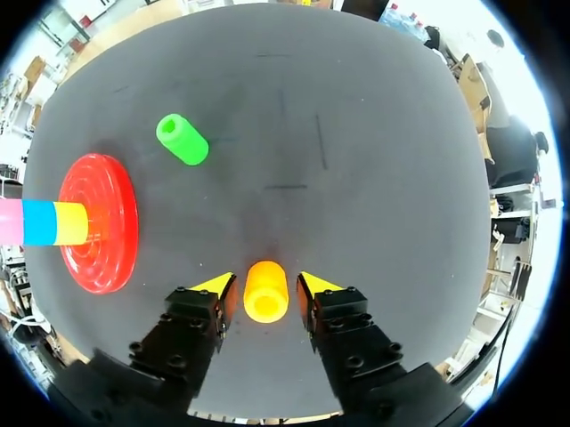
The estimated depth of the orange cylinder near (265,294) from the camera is 0.101 meters.
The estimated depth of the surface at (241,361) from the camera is 0.150 meters.
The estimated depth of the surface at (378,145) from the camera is 0.165 meters.
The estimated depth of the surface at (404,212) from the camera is 0.162 meters.
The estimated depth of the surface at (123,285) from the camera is 0.145 meters.
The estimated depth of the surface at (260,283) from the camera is 0.113 meters.
